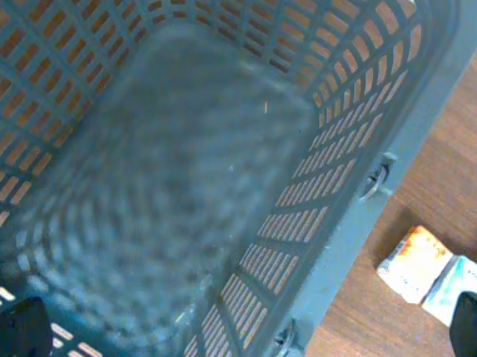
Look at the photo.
Query: Hey, is the grey basket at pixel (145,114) within 18 cm of your fingertips right now?
Result: no
